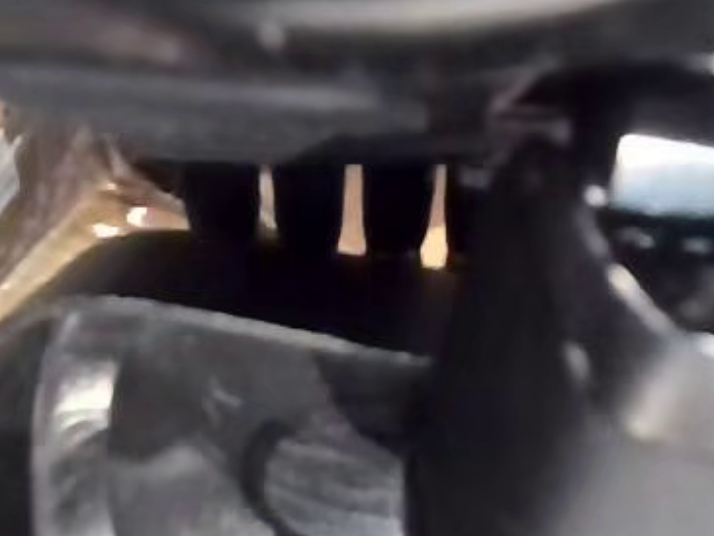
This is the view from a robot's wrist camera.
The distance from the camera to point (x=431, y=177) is 4.0 in.
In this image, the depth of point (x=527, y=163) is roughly 2.2 in.
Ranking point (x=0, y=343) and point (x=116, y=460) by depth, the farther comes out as point (x=116, y=460).
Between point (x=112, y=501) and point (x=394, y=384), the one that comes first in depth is point (x=394, y=384).
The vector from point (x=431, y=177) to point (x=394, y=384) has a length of 1.4 in.
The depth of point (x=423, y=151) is 2.4 in.
